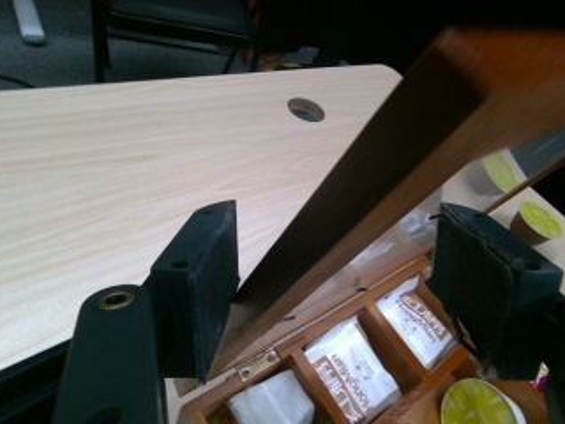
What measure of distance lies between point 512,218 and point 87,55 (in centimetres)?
153.7

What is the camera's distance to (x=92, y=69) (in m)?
1.405

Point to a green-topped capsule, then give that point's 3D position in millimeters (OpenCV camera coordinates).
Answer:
(535, 221), at (279, 11, 403)

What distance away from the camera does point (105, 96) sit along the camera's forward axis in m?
0.391

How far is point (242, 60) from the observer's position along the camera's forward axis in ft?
5.640

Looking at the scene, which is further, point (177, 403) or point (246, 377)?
point (177, 403)

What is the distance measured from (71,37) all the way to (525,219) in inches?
65.43

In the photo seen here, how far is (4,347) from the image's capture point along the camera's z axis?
8.89 inches

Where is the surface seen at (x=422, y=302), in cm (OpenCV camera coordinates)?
(10.6, 6.9, 28.2)

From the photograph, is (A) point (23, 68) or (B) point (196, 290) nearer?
(B) point (196, 290)

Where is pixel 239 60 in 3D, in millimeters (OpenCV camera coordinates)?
(-188, -669, 1712)

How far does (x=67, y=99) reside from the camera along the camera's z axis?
373mm

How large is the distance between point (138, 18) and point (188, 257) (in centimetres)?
107.7

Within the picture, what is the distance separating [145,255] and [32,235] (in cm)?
7.5

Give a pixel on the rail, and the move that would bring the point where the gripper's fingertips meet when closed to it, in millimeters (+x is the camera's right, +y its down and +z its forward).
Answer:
(424, 151), offset (1, -15, -67)

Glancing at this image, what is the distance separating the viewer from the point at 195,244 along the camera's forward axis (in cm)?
8.2

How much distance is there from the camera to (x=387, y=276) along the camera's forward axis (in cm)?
27.1

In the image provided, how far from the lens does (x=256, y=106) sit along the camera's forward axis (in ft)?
1.493
